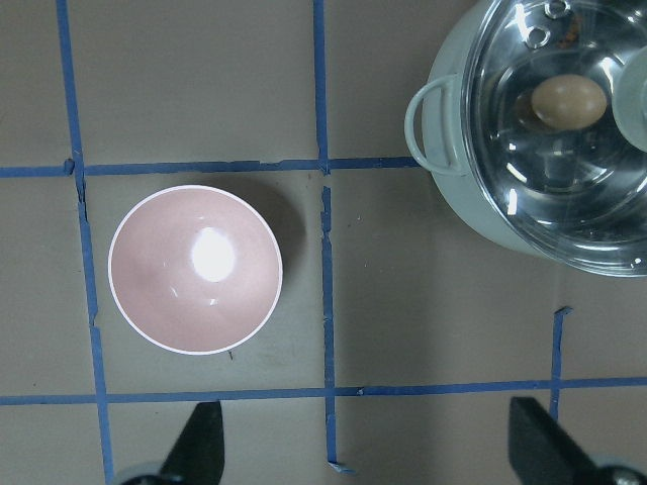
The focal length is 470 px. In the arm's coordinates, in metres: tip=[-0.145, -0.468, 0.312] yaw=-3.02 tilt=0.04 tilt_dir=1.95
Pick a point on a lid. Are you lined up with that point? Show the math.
Lid: at (553, 111)
Going straight down, the gripper lands at: (335, 255)
Gap right in the image: about 0.142 m
Gap up in the image: about 0.122 m
Image right, in the arm's axes = (cos(yaw), sin(yaw)) = (cos(-3.02), sin(-3.02)) = (-0.993, -0.121)
Image up, in the arm's axes = (-sin(yaw), cos(yaw)) = (0.121, -0.993)
Move = gap right * image right + gap up * image up = 0.142 * (-0.993, -0.121) + 0.122 * (0.121, -0.993) = (-0.126, -0.138) m
Target = tip + move = (-0.145, -0.468) + (-0.126, -0.138) = (-0.271, -0.606) m
Distance to move = sqrt((-0.126)^2 + (-0.138)^2) = 0.187 m
Lined up (within 0.02 m)? 0.187 >= 0.02, so no
